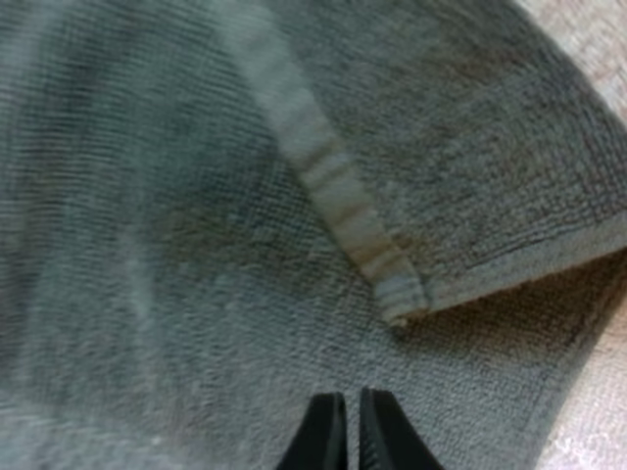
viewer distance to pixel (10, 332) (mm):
191
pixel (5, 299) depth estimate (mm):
188
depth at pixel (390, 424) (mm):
79
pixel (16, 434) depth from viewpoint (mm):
204
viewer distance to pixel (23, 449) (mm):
206
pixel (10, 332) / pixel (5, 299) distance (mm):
12
